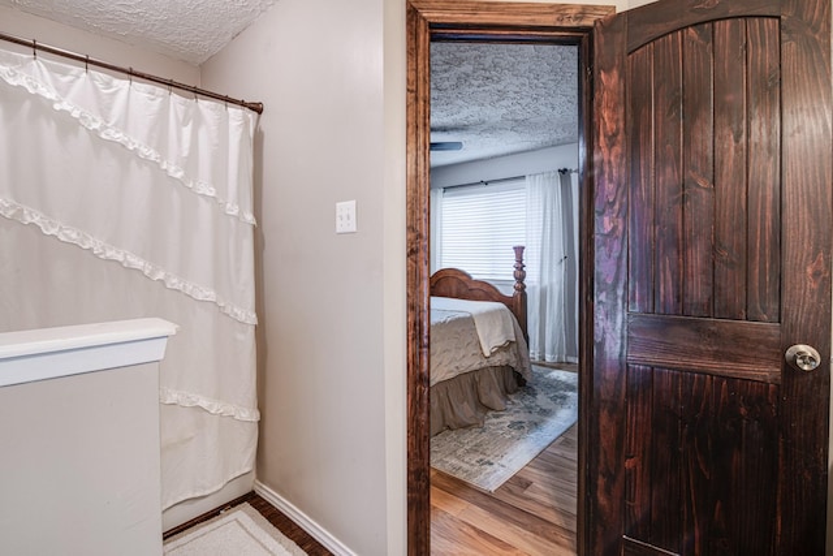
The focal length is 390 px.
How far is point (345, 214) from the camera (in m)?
1.438
